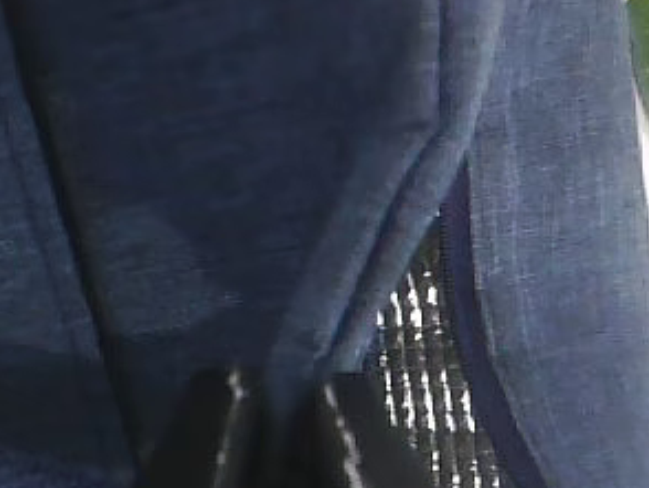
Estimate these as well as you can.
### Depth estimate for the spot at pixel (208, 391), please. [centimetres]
11.1 cm.

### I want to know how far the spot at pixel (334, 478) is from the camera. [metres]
0.095 m.

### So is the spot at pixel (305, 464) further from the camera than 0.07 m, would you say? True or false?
True.

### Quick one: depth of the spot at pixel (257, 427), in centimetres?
10.7 cm.

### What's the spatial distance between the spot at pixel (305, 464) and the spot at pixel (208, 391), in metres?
0.013 m.

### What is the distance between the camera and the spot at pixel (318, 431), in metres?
0.104 m.

